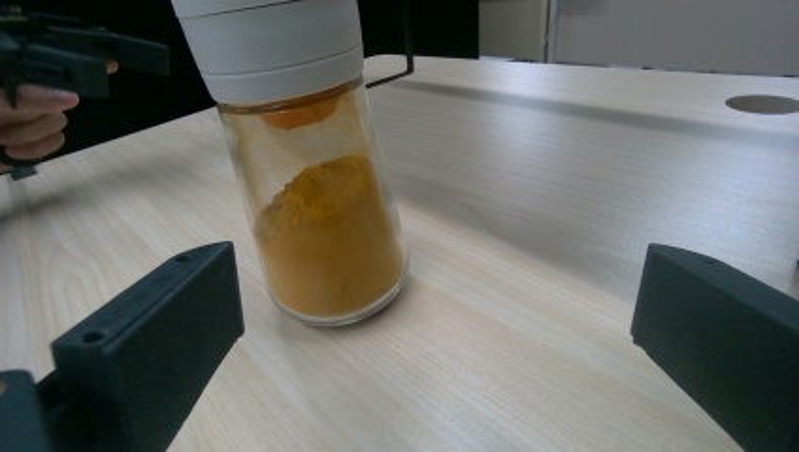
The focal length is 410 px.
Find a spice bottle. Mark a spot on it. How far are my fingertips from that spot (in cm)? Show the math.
Where the fingertips would meet: at (431, 249), depth ~ 11.2 cm
Spice bottle: at (276, 48), depth ~ 13.4 cm
Forward = object depth - fingertip depth = 13.4 - 11.2 = 2.2 cm
Right of the fingertips ~ -4.9 cm
Down from the fingertips ~ -6.5 cm
Total distance = sqrt(forward**2 + right**2 + down**2) = sqrt(2.2**2 + (-4.9)**2 + (-6.5)**2) = 8.4 cm
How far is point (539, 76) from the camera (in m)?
0.526
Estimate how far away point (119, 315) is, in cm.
6.1
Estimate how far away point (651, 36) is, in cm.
149.6
